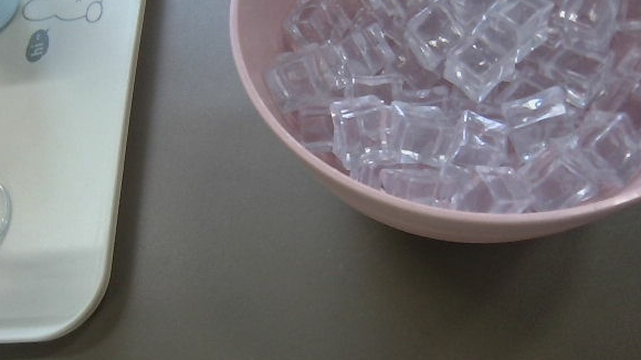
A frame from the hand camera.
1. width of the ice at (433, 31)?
1.0 in
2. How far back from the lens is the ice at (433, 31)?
9.5 in
